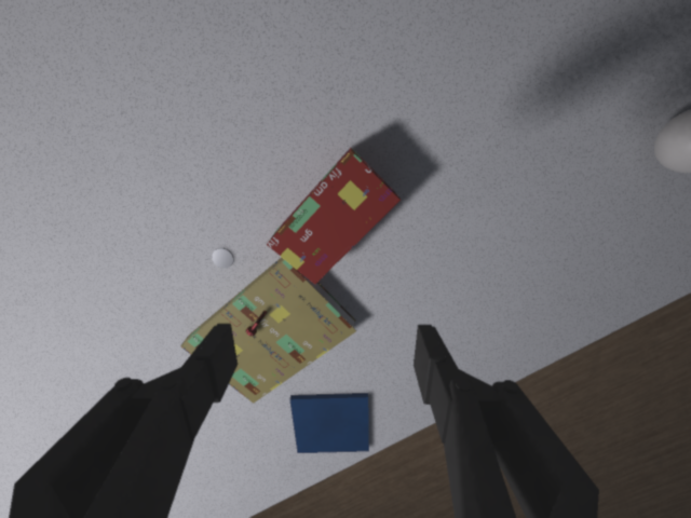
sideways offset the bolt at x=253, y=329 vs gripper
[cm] left: 9.6 cm
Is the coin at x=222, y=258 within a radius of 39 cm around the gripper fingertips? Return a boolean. true
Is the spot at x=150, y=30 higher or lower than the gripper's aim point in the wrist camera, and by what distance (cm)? up: 16.5 cm
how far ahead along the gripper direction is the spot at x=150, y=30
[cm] 21.3 cm
